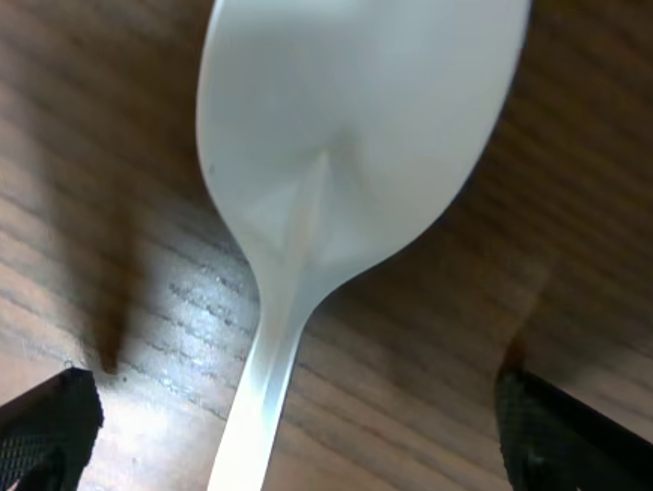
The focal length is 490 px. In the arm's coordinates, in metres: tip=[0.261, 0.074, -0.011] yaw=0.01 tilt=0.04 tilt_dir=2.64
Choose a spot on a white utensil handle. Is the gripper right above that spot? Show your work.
White utensil handle: pixel (242, 458)
Where the gripper would land: (287, 383)
Error right in the picture ≈ -0.009 m
Error up in the picture ≈ -0.023 m
Picture right, in the arm's axes = (cos(yaw), sin(yaw)) = (cos(0.01), sin(0.01)) = (1.000, 0.010)
Picture up, in the arm's axes = (-sin(yaw), cos(yaw)) = (-0.010, 1.000)
Move = error right × picture right + error up × picture up = -0.009 × (1.000, 0.010) + (-0.023) × (-0.010, 1.000) = (-0.009, -0.023) m
New position = tip + move = (0.261, 0.074) + (-0.009, -0.023) = (0.252, 0.051) m
Length of the move = √((-0.009)² + (-0.023)²) = 0.025 m
Lined up (within 0.02 m)? 0.025 ≥ 0.02, so no
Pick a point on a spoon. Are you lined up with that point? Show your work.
Spoon: pixel (363, 47)
Where the gripper would land: (287, 383)
Error right in the picture ≈ 0.011 m
Error up in the picture ≈ 0.065 m
Picture right, in the arm's axes = (cos(yaw), sin(yaw)) = (cos(0.01), sin(0.01)) = (1.000, 0.010)
Picture up, in the arm's axes = (-sin(yaw), cos(yaw)) = (-0.010, 1.000)
Move = error right × picture right + error up × picture up = 0.011 × (1.000, 0.010) + 0.065 × (-0.010, 1.000) = (0.010, 0.065) m
New position = tip + move = (0.261, 0.074) + (0.010, 0.065) = (0.271, 0.139) m
Length of the move = √(0.010² + 0.065²) = 0.066 m
Lined up (within 0.02 m)? 0.066 ≥ 0.02, so no
